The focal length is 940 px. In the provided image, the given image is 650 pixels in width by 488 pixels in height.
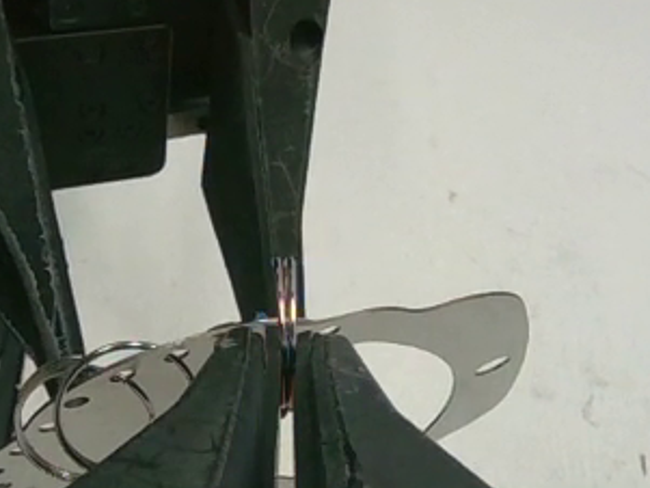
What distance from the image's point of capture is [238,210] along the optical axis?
0.21m

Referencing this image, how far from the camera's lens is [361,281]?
1.802ft

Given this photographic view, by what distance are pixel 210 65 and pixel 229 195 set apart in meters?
0.03

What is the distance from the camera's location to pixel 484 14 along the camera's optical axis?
2.236 feet

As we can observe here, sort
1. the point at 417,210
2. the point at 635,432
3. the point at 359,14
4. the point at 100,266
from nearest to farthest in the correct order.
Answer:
the point at 100,266 < the point at 635,432 < the point at 417,210 < the point at 359,14

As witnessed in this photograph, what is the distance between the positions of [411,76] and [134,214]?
8.56 inches

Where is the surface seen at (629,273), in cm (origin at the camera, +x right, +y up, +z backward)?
(19.4, -1.9, -60.1)

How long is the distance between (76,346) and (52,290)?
14mm

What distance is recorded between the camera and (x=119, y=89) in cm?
21.8

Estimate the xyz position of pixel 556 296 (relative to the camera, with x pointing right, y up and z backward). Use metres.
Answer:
(0.141, -0.032, -0.578)

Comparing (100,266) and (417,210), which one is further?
(417,210)

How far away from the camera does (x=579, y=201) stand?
61.8 centimetres

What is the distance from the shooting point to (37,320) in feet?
0.62

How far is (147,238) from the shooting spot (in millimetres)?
527

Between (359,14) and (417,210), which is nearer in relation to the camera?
(417,210)

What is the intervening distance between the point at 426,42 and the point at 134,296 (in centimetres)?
28.2

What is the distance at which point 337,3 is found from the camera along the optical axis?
651 mm

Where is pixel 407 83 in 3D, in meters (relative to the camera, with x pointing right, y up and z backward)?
(0.055, 0.108, -0.630)

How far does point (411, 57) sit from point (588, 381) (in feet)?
0.81

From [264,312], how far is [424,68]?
467mm

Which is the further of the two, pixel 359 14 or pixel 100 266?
pixel 359 14

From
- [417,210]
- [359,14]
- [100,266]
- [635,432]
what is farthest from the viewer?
[359,14]

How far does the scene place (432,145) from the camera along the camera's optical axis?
2.002ft
